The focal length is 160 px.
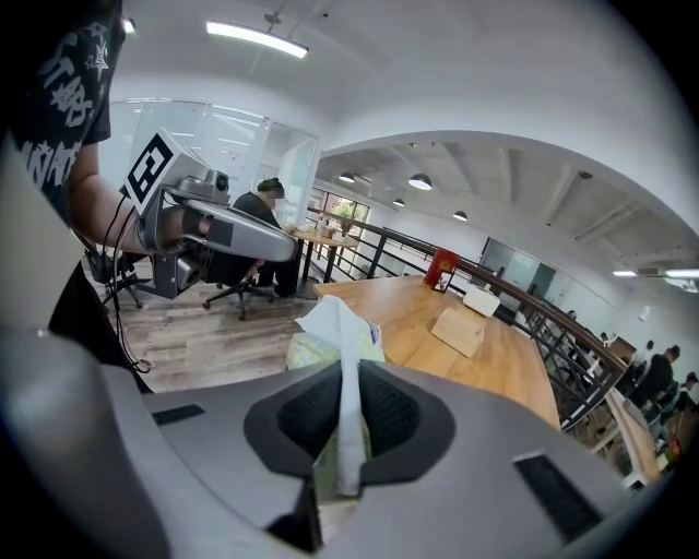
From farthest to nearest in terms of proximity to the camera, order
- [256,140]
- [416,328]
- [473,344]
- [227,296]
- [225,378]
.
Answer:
[256,140] → [227,296] → [225,378] → [416,328] → [473,344]

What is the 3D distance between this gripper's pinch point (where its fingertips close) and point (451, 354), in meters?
0.53

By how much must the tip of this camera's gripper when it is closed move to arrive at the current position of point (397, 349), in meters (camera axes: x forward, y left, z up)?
(0.329, -0.133, -0.146)

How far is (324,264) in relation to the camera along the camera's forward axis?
3.12 m

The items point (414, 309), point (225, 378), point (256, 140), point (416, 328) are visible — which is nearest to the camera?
point (416, 328)

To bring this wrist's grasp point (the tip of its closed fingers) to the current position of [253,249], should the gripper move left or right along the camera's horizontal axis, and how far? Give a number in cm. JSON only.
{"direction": "left", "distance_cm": 7.3}

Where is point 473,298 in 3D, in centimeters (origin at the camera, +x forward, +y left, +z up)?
(89.7, -76.1, -12.1)

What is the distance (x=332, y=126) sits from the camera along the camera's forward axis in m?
2.61

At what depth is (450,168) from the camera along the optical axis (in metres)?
4.05

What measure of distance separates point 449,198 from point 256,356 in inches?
298.75

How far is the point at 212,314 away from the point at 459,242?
289.29 inches

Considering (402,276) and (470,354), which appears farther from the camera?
(402,276)

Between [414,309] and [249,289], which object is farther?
[249,289]

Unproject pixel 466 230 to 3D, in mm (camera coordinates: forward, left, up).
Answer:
(5534, -4465, 1888)

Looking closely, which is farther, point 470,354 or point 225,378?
point 225,378

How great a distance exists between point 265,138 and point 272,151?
0.33 m

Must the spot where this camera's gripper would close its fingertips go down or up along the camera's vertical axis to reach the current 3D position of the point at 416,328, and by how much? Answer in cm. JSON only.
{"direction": "down", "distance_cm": 12.6}

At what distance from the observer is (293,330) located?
56.38 inches

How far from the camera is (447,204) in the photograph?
576.5 centimetres

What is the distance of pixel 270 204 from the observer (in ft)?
4.22

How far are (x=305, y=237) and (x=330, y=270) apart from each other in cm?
62.4

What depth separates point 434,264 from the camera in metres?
1.09

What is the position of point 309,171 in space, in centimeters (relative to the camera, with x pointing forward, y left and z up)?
(287.4, 83.9, 212.7)

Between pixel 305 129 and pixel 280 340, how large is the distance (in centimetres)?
353.7

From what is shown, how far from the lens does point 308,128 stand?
2428 mm

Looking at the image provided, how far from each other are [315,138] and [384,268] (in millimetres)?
2953

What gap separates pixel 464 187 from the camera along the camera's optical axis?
4.69 meters
